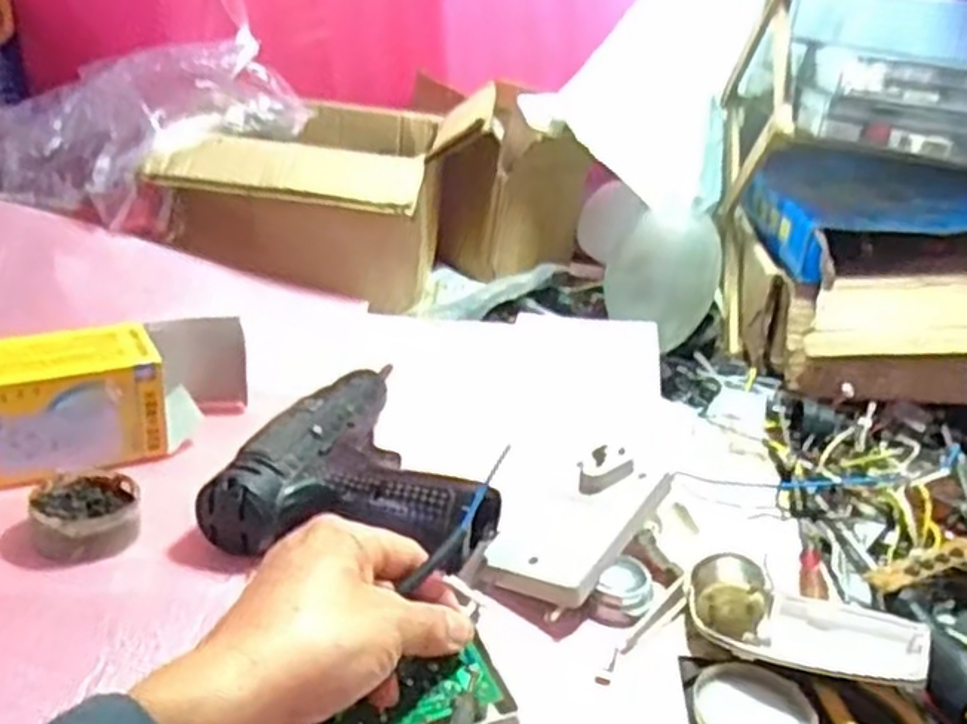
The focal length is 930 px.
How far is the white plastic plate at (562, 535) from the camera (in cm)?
51.3
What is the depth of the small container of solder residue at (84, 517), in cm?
50.4
